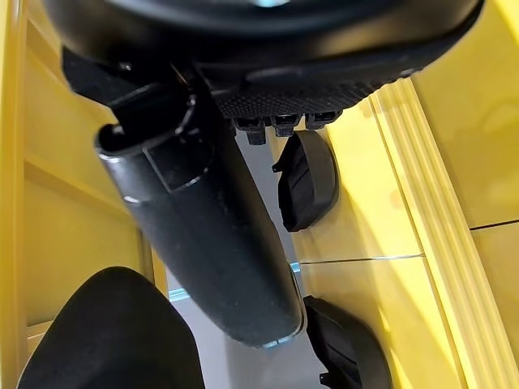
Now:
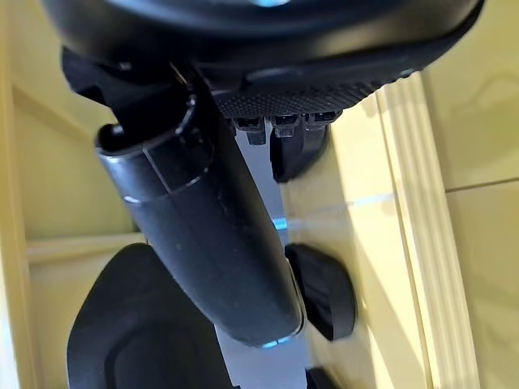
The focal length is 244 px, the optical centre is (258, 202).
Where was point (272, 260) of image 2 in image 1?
on the gripper
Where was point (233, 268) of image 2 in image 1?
on the gripper
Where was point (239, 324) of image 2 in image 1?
on the gripper
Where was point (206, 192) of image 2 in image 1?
on the gripper
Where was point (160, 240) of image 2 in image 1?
on the gripper
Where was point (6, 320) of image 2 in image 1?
out of view
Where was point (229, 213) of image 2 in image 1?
on the gripper
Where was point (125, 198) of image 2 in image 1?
on the gripper
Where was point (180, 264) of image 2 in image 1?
on the gripper
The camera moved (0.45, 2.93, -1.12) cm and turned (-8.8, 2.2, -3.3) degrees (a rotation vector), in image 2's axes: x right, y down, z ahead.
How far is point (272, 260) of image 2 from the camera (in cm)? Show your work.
Match in image 1: it moves with the camera, so can't triangulate
Depth by eye ≈ 7.4 cm
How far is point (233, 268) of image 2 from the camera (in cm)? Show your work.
Match in image 1: it moves with the camera, so can't triangulate
Depth by eye ≈ 6.8 cm
